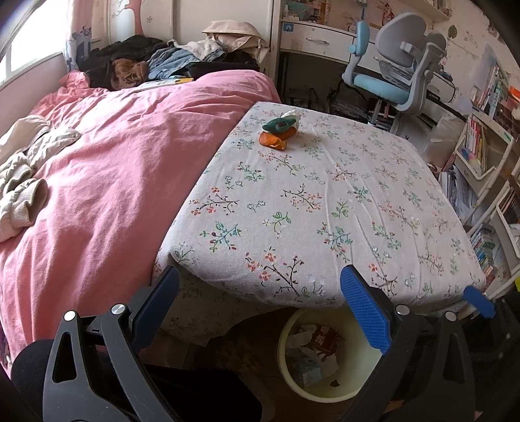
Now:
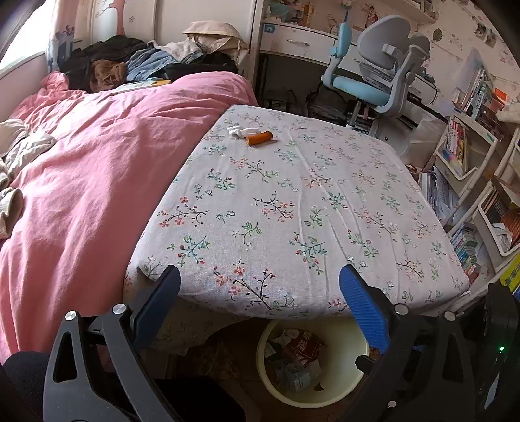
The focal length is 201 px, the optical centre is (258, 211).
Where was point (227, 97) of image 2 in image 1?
[252, 94]
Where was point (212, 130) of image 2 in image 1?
[239, 125]
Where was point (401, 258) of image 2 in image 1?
[422, 252]
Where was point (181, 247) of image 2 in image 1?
[213, 234]
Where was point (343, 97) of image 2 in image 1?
[363, 95]
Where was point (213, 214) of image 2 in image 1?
[244, 204]
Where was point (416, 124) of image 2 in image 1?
[436, 122]
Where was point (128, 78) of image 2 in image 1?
[150, 76]
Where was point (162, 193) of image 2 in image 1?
[192, 184]
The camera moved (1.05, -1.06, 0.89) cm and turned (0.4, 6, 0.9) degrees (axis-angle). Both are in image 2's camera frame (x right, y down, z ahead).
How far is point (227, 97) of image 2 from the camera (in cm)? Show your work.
In image 1: (252, 94)
Lens distortion: too large to triangulate
Depth by eye ~ 50.1 cm
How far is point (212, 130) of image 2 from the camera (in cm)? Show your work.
In image 1: (239, 125)
Lens distortion: too large to triangulate
Depth by eye ~ 37.8 cm
